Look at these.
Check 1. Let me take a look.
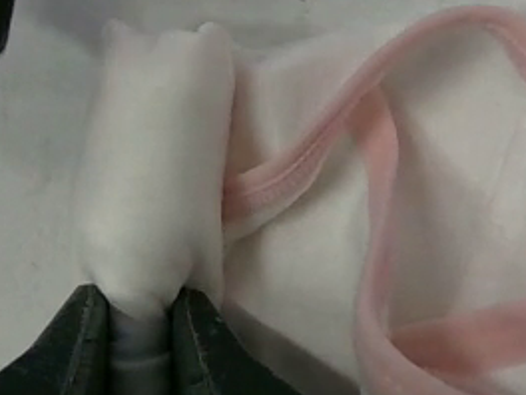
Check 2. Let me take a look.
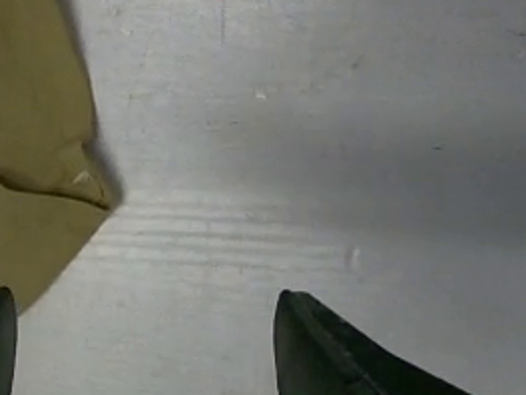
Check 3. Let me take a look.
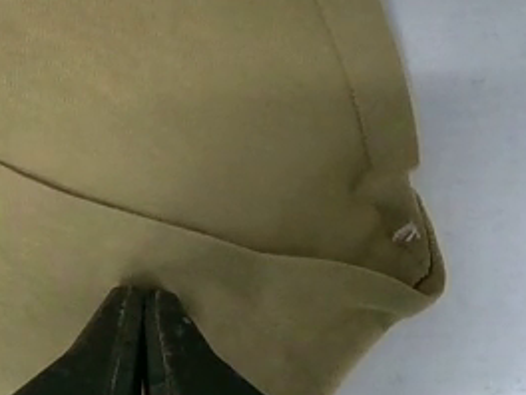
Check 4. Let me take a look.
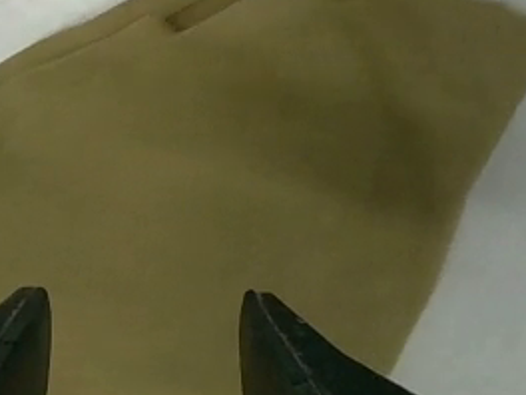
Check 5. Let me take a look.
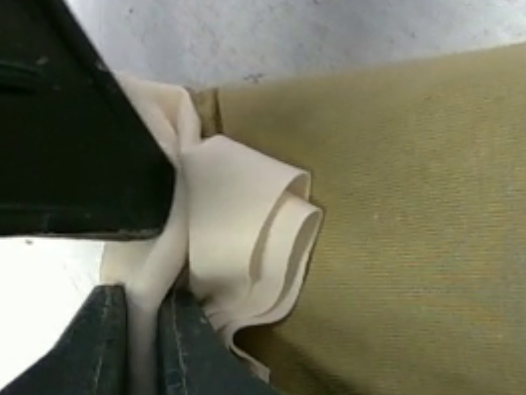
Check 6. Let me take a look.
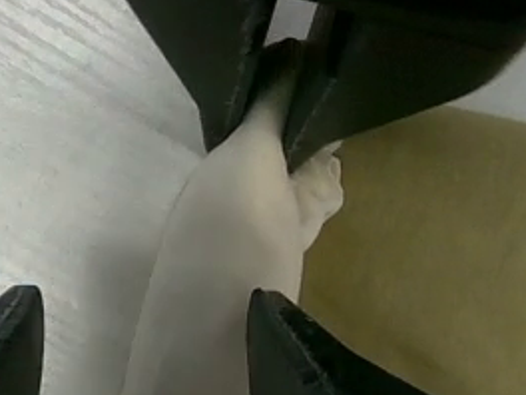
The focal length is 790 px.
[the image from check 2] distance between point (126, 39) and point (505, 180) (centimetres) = 10
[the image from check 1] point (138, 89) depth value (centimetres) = 14
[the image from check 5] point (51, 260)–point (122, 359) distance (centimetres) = 9
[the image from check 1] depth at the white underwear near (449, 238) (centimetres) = 13
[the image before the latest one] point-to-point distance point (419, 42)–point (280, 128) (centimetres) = 3
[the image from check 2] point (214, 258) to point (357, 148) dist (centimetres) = 5
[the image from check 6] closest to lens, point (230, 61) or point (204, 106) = point (230, 61)
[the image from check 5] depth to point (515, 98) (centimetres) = 12
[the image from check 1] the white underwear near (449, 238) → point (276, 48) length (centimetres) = 5
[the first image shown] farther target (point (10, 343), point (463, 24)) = point (10, 343)
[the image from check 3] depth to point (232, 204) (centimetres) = 14
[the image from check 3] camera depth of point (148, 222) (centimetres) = 14
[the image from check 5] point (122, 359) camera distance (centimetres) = 11
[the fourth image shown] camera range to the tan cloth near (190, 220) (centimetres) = 23
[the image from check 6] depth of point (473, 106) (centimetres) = 20
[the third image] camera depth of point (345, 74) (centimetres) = 13
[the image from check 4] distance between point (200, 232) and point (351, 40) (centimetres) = 7
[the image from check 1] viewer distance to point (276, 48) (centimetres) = 15
